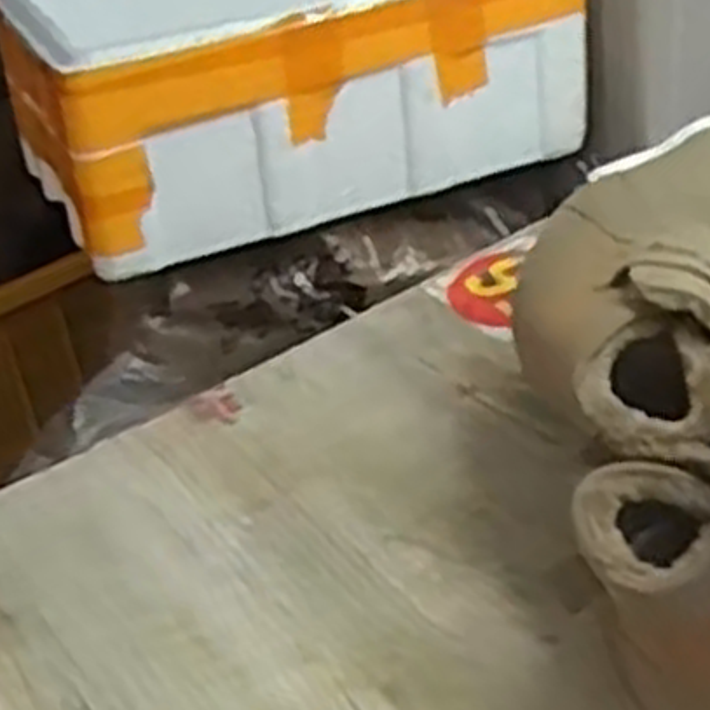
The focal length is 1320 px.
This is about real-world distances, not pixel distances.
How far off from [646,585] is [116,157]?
0.495 metres

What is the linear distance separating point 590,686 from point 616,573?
0.105m

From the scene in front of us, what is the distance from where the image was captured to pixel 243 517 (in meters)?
0.768

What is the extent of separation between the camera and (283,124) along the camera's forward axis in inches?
35.88

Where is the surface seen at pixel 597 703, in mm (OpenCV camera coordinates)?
(113, 162, 629)

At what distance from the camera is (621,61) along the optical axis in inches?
40.46

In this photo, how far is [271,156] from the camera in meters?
0.922

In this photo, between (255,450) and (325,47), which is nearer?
(255,450)

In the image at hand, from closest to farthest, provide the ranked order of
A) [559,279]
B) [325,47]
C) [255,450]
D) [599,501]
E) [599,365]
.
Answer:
[599,501]
[599,365]
[559,279]
[255,450]
[325,47]

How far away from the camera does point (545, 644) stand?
2.187 ft

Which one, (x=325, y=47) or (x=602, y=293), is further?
(x=325, y=47)

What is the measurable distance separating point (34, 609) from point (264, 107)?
1.202 feet

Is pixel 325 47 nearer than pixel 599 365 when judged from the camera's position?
No

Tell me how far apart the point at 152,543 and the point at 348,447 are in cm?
13.1

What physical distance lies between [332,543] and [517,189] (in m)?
0.407

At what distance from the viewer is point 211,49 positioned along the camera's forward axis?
34.08 inches

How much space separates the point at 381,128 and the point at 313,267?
123mm

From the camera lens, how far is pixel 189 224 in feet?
3.078

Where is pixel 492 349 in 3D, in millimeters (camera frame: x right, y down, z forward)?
(93, -4, 891)

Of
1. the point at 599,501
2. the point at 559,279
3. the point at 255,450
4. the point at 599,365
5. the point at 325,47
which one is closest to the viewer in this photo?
the point at 599,501

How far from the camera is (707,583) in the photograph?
54.3 centimetres

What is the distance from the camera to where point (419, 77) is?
951mm

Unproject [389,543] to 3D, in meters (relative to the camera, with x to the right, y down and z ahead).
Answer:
(0.019, 0.103, 0.736)
